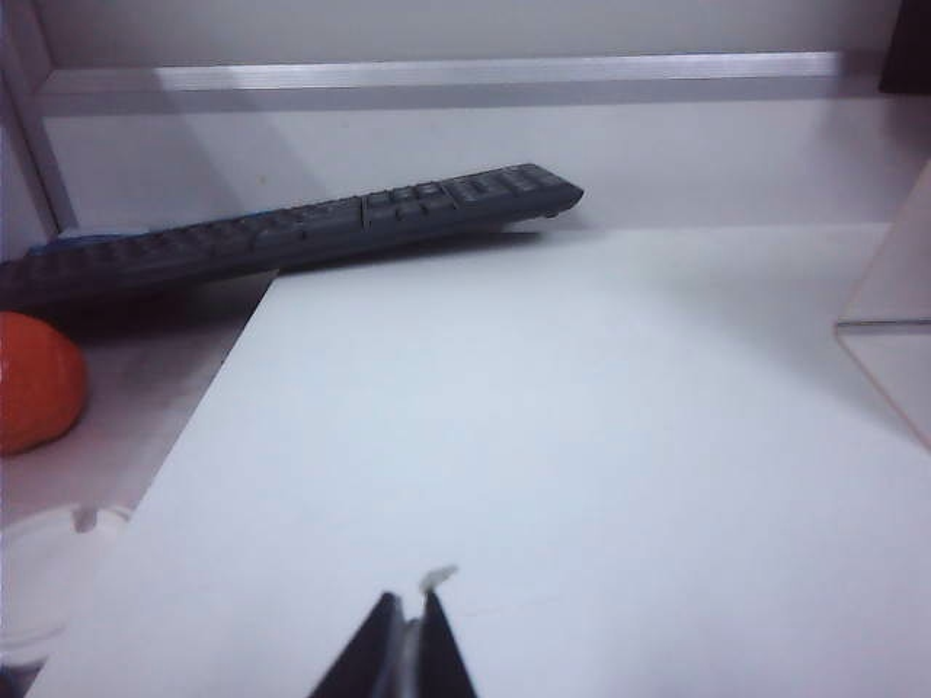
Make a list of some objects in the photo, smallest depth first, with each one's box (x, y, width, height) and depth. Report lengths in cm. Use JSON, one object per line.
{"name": "white plastic lid", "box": [0, 505, 129, 162], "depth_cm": 27.8}
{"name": "orange ball", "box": [0, 311, 87, 144], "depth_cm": 34.1}
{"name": "black keyboard", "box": [0, 164, 583, 146], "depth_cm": 44.6}

